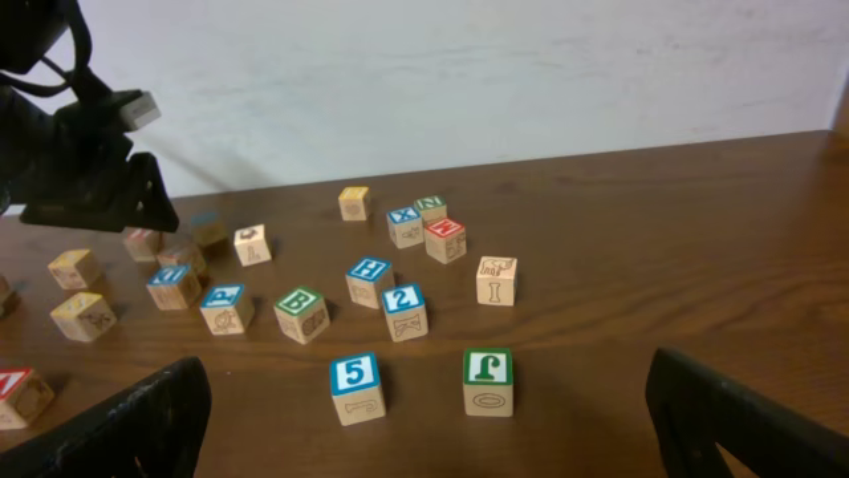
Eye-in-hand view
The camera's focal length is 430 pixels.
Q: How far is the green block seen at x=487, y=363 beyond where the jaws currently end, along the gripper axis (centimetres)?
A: Looks like 14.3 centimetres.
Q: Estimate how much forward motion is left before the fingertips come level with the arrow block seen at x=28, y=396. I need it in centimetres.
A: I'd say 15.7 centimetres.
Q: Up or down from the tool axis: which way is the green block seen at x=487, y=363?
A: You'd move down.
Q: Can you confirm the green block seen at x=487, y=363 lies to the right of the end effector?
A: yep
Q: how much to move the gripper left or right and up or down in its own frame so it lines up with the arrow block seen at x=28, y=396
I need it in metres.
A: It's 0.282 metres left and 0.160 metres down in the gripper's frame.
